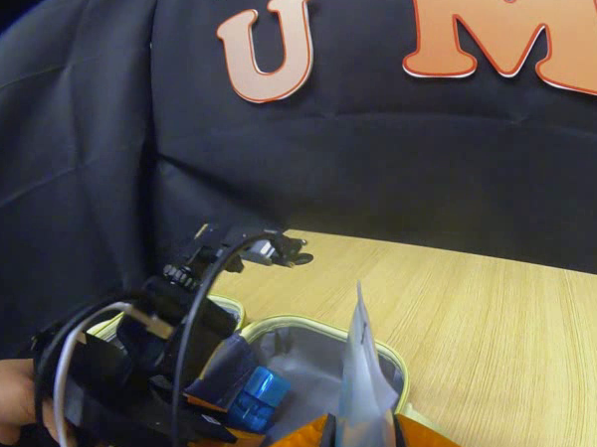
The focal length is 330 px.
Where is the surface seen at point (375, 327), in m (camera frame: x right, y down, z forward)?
(0.110, 0.170, 0.430)

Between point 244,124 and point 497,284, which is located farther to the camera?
point 244,124

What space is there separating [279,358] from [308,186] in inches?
16.09

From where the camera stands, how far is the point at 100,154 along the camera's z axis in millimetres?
767

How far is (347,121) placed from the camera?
0.553 metres

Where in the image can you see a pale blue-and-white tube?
[362,400]

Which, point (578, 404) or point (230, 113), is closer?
point (578, 404)

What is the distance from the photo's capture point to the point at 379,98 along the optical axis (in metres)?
0.502

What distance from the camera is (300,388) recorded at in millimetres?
345

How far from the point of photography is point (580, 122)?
319 mm

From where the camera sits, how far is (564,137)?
347 mm

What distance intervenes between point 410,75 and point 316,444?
0.546 metres

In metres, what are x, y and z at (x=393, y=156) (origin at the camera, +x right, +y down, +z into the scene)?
(0.162, -0.140, 0.540)

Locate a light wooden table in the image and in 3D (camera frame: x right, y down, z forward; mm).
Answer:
(563, 361), at (339, 189, 269)

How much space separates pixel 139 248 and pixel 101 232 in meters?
0.134

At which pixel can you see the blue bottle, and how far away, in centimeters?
[255,398], 28.5 centimeters

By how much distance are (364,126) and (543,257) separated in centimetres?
42.8

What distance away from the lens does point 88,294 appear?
2.503ft

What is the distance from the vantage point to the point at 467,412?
0.824ft

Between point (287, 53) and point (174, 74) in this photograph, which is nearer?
point (287, 53)
